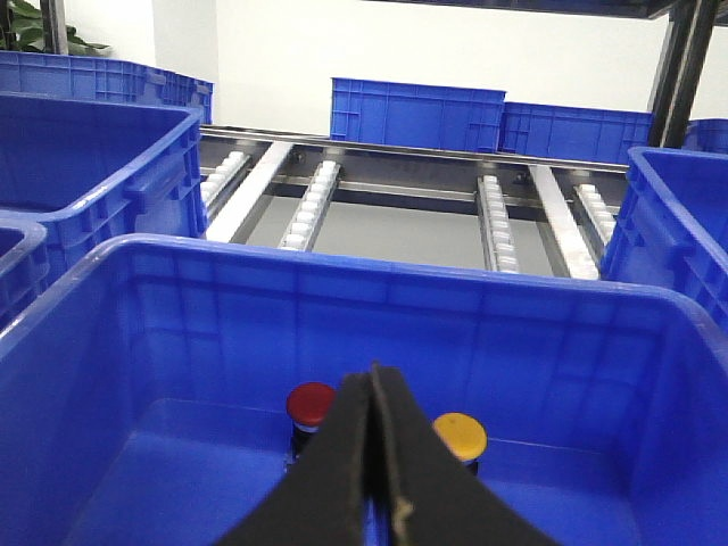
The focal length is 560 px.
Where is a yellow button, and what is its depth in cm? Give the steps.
Position in the image: (463, 435)
Opposite edges: (443, 415), (481, 453)
Size in the image = √((481 - 443)² + (453 - 415)²) = 54 px
Physical size ≈ 3.6 cm
Depth = focal length · physical size / size in the image = 560 · 3.6 / 54 = 37.3 cm
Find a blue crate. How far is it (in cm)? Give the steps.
Position in the image: (375, 113)
Opposite edges: (332, 109), (500, 122)
Size in the image = √((500 - 332)² + (122 - 109)²) = 169 px
Physical size ≈ 42.6 cm
Depth = focal length · physical size / size in the image = 560 · 42.6 / 169 = 141.2 cm
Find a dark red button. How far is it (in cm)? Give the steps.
Position in the image: (309, 400)
Opposite edges: (298, 423), (318, 382)
Size in the image = √((318 - 298)² + (423 - 382)²) = 46 px
Physical size ≈ 3.5 cm
Depth = focal length · physical size / size in the image = 560 · 3.5 / 46 = 42.6 cm
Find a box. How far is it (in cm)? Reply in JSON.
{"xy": [97, 171], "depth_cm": 76.2}
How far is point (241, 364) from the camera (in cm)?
47.0
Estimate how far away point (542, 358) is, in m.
0.432
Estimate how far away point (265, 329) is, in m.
0.448
